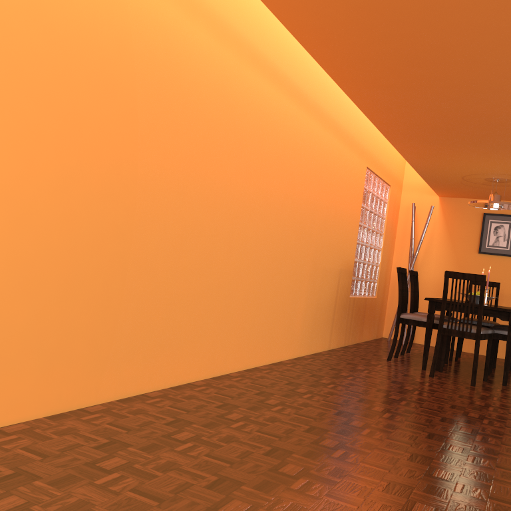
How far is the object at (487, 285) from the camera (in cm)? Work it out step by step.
Edges: (489, 268), (485, 305)
Physical size ≈ 30.3 cm
Size in pixels = √((489 - 485)² + (305 - 268)²) = 37 px
Focal length ≈ 590 px
Distance from the camera = focal length × physical size / size in pixels = 590 × 30.3 / 37 = 483.2 cm
